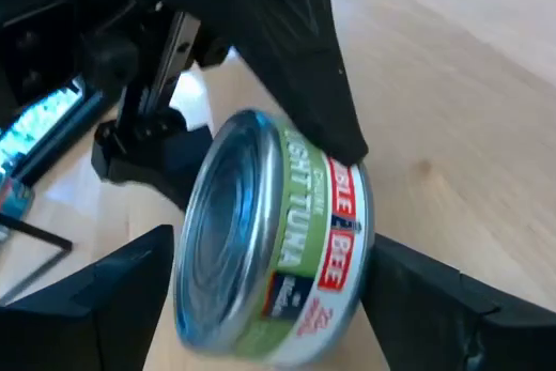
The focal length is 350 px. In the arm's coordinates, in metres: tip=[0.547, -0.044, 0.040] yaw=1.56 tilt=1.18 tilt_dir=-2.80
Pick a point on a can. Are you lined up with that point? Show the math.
Can: at (276, 243)
Spot straight below the gripper: (334, 290)
Offset right in the image ≈ 0.015 m (measured parallel to the ground, though from here the point appears left of the landing spot)
Offset up in the image ≈ -0.014 m (measured parallel to the ground, though from here the point appears above the landing spot)
Image right, in the arm's axes = (cos(yaw), sin(yaw)) = (cos(1.56), sin(1.56)) = (0.011, 1.000)
Image up, in the arm's axes = (-sin(yaw), cos(yaw)) = (-1.000, 0.011)
Move = offset right × image right + offset up × image up = 0.015 × (0.011, 1.000) + (-0.014) × (-1.000, 0.011) = (0.014, 0.015) m
Goal = tip + move = (0.547, -0.044) + (0.014, 0.015) = (0.561, -0.029) m
Distance to move = √(0.014² + 0.015²) = 0.021 m
Lined up (within 0.02 m)? 0.021 ≥ 0.02, so no
